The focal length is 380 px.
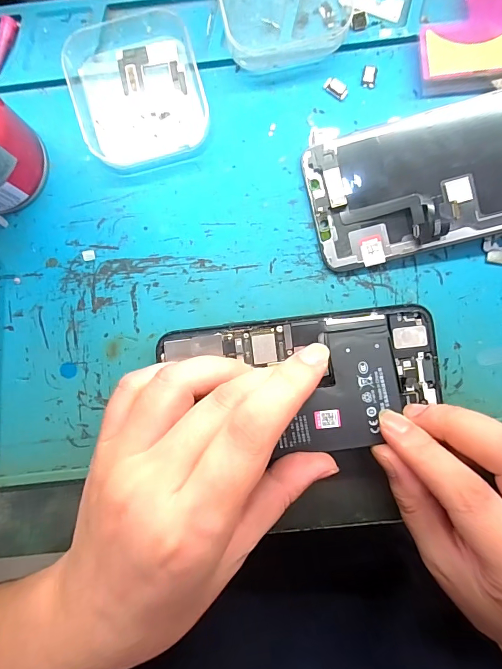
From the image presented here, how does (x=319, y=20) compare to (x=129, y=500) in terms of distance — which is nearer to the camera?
(x=129, y=500)

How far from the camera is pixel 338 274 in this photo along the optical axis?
0.654 feet

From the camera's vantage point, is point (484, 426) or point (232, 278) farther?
point (232, 278)

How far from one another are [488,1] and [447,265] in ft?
0.436

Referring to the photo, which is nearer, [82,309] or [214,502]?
[214,502]

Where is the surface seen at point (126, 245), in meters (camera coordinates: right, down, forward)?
(-0.066, -0.047, 0.199)

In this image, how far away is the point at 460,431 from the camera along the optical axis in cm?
16.1

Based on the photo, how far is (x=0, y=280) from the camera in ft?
0.652

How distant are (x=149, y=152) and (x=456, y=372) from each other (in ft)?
0.656

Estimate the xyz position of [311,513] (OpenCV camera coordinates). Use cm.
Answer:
(3.2, 9.6, 20.1)

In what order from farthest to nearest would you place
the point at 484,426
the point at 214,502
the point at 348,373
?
the point at 348,373, the point at 484,426, the point at 214,502

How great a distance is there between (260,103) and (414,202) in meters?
0.096

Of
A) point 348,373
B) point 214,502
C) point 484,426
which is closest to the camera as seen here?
point 214,502

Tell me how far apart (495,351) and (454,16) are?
0.173 m

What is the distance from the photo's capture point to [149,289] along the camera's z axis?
20.0 cm

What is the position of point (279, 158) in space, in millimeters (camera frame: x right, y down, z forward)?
(15, -93, 199)

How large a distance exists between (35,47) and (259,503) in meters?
0.255

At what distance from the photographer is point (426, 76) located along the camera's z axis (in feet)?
0.619

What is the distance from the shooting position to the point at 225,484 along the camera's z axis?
128 mm

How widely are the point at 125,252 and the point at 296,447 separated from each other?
0.439ft

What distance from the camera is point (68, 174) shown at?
0.200 m

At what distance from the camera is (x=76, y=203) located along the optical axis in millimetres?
200

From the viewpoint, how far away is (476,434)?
156mm
